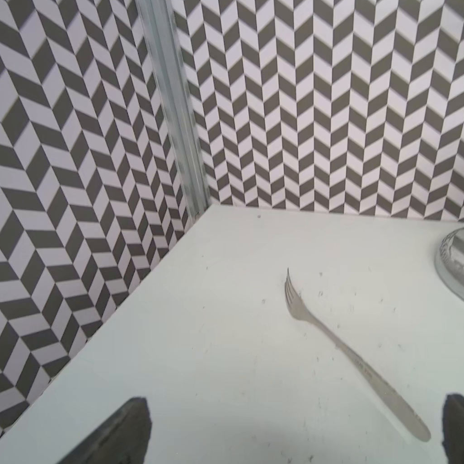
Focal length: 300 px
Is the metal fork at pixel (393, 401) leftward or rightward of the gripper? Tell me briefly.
To line up with the metal fork at pixel (393, 401), the gripper must shift right.
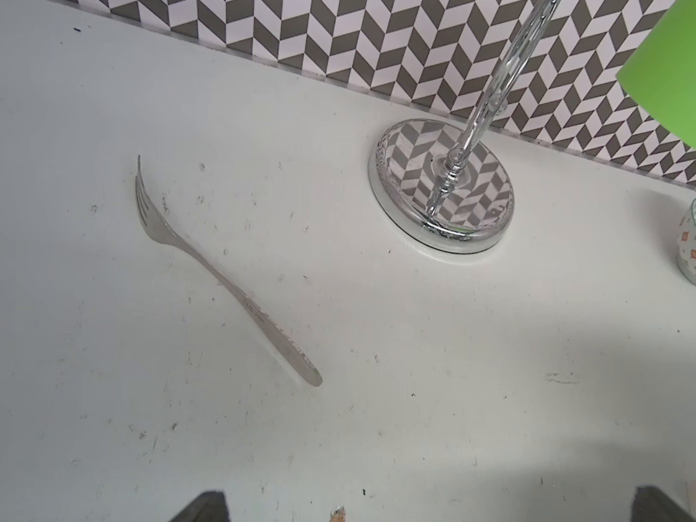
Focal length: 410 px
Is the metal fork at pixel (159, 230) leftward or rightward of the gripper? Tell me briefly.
To line up with the metal fork at pixel (159, 230), the gripper must shift left.
